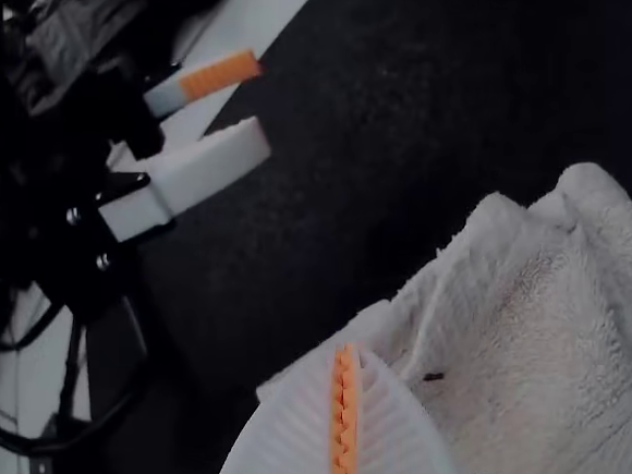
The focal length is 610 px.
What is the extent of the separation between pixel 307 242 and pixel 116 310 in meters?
0.240

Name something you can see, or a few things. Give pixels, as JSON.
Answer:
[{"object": "wrinkled towel", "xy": [555, 324]}]

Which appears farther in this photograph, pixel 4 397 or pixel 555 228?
pixel 4 397

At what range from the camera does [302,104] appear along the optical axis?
1.138 feet

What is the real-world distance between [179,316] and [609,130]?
0.289m

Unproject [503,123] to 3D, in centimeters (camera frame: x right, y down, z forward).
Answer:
(7.4, -4.5, 22.4)

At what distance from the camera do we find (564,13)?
0.701ft

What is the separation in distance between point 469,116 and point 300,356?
13.2 cm

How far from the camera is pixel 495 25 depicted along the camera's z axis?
0.244 m

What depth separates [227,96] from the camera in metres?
0.435

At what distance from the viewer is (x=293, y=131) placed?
1.126 ft

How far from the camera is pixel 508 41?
0.235 meters

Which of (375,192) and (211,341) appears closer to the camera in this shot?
(375,192)

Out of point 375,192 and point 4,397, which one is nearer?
point 375,192

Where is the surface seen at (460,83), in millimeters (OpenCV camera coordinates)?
(63, -68, 250)

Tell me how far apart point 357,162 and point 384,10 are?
0.320 feet

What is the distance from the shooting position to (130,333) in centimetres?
43.0

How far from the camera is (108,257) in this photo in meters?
0.200
